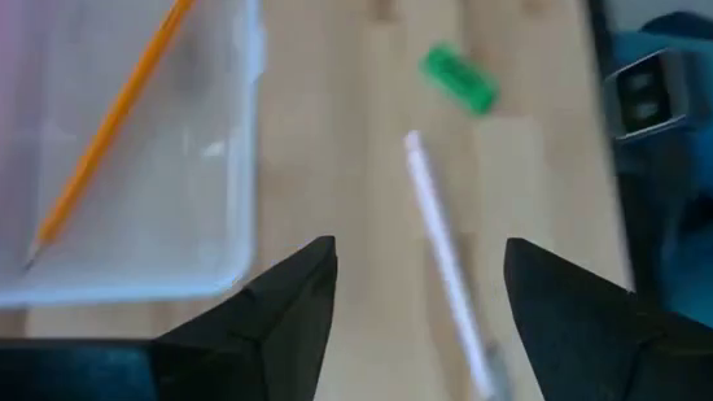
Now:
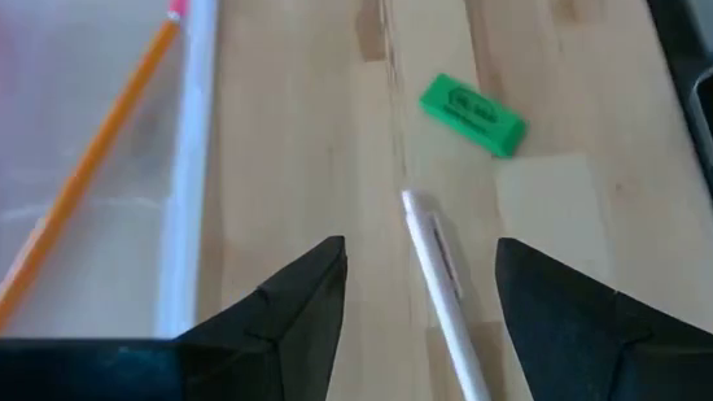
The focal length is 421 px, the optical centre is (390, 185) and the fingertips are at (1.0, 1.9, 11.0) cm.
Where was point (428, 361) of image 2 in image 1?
[422, 259]
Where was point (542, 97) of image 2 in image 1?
[510, 70]
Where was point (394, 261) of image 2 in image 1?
[398, 186]
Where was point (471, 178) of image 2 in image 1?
[456, 129]
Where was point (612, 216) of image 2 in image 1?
[549, 164]
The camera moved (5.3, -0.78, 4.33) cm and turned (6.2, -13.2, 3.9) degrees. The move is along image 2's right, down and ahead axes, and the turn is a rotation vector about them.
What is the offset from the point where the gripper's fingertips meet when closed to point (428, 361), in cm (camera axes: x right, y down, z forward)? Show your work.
In image 1: (422, 259)
Lens distortion: small
Corrected for the turn = (422, 259) rotated by (-6.2, 13.2, -3.9) degrees = (532, 306)
Disparity in x = 532 - 428 = 104 px
Pixels from centre = 532 - 390 = 142 px
Depth = (focal length * move right - pixels from centre * move ahead) / disparity = (421 * 5.3 - 142 * 4.33) / 104 = (2231.3 - 614.86) / 104 = 1616.44 / 104 = 15.5 cm
Right of the camera = (x - centre x) * depth / focal length = (428 - 390) * 15.5 / 421 = 1.4 cm
Down from the camera = (y - centre y) * depth / focal length = (361 - 185) * 15.5 / 421 = 6.5 cm
From the fingertips = (right, down, depth) - fingertips = (1.4, 6.5, 15.5) - (1.0, 1.9, 11.0) = (0.4, 4.6, 4.5) cm
Between the fingers? no
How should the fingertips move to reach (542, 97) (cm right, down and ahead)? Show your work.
In image 1: (510, 70)
Lens distortion: small
Corrected for the turn = (510, 70) rotated by (-6.2, 13.2, -3.9) degrees = (612, 97)
Disparity in x = 612 - 542 = 70 px
Pixels from centre = 612 - 390 = 222 px
Depth = (focal length * move right - pixels from centre * move ahead) / disparity = (421 * 5.3 - 222 * 4.33) / 70 = (2231.3 - 961.26) / 70 = 1270.04 / 70 = 18.1 cm
Right of the camera = (x - centre x) * depth / focal length = (542 - 390) * 18.1 / 421 = 6.5 cm
Down from the camera = (y - centre y) * depth / focal length = (97 - 185) * 18.1 / 421 = -3.8 cm
From the fingertips = (right, down, depth) - fingertips = (6.5, -3.8, 18.1) - (1.0, 1.9, 11.0) = (5.5, -5.7, 7.1) cm
Between the fingers? no
